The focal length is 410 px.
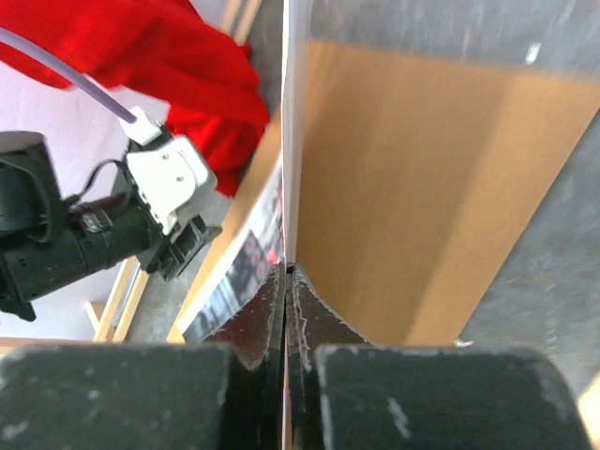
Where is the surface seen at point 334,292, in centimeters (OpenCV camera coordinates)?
(2.8, 5.7, 34.3)

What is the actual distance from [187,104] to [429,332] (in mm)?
305

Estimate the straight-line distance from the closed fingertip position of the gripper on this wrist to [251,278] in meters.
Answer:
0.249

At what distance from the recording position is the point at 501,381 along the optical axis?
0.032 m

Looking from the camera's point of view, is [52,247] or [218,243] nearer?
[52,247]

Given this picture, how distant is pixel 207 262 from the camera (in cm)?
48.5

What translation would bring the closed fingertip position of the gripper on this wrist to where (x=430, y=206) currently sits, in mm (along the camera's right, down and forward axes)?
(101, -31, 151)

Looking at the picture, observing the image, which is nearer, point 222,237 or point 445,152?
point 445,152

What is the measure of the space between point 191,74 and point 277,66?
127mm

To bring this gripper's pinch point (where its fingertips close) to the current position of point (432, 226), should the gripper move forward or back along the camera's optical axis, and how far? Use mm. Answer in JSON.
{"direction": "forward", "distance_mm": 145}

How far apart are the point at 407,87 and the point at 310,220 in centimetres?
14.3

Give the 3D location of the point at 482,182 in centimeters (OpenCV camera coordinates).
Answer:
(12.3, -2.9, 27.7)

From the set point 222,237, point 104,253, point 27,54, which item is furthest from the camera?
point 222,237

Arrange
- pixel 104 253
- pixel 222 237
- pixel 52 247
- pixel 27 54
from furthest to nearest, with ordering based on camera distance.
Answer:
pixel 222 237 → pixel 104 253 → pixel 52 247 → pixel 27 54

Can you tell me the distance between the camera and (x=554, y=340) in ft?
0.745

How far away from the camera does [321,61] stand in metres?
0.429

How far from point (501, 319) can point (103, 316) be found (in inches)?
20.47

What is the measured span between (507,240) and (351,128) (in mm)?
175

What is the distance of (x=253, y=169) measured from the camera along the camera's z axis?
468 millimetres

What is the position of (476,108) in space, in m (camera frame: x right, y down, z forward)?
(0.127, -0.084, 0.293)

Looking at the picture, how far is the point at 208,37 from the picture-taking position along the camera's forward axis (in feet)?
1.296

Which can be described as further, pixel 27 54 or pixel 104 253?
pixel 104 253

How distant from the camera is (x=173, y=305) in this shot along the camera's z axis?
51.9cm

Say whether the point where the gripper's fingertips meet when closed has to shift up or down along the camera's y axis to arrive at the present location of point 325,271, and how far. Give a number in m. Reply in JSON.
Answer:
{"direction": "down", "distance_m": 0.023}

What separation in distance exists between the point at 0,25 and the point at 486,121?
0.330 m

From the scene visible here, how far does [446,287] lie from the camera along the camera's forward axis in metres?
0.277

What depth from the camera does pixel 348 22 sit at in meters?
0.415
